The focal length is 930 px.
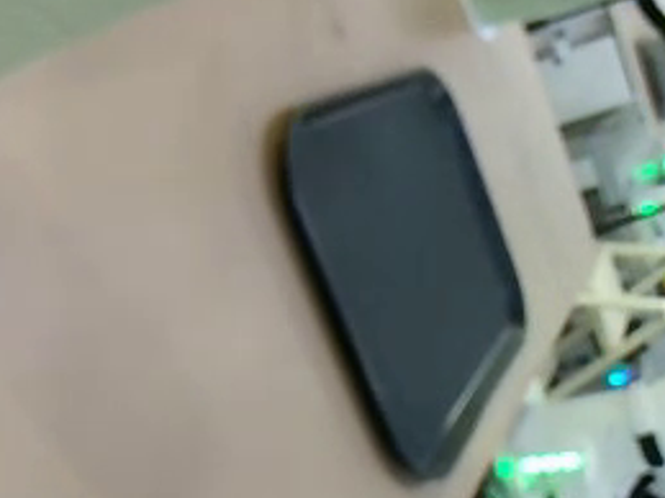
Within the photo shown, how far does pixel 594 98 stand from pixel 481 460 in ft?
6.788

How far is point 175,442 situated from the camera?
426mm

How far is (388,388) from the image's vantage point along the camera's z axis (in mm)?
609

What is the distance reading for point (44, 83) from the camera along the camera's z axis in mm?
413

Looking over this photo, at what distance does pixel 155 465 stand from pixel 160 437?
0.014 m

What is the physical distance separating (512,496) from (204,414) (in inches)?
25.88

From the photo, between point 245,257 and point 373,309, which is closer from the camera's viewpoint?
point 245,257

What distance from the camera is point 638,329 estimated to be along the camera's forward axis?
2.269m

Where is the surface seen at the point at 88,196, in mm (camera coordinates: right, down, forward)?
(-112, -25, 421)

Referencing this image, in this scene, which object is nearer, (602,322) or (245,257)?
(245,257)

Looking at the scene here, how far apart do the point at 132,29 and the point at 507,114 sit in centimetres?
62.3

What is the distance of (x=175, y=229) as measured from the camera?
46.9cm

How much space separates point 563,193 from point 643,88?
4.030 ft

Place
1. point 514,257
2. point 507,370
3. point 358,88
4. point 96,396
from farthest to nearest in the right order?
point 514,257, point 507,370, point 358,88, point 96,396

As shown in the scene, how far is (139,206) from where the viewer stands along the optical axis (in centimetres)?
45.2

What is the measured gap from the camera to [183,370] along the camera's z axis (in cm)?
44.5

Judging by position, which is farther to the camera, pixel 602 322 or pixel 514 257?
pixel 602 322

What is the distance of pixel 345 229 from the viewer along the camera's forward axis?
2.037 ft

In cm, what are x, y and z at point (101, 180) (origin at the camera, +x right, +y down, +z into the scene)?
(-10.8, -3.3, 42.9)

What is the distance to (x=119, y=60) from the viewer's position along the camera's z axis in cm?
46.6

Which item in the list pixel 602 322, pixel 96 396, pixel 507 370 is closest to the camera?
pixel 96 396

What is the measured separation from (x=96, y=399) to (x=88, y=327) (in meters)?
0.031

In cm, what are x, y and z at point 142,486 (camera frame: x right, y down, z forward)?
(-8.6, 10.1, 39.7)
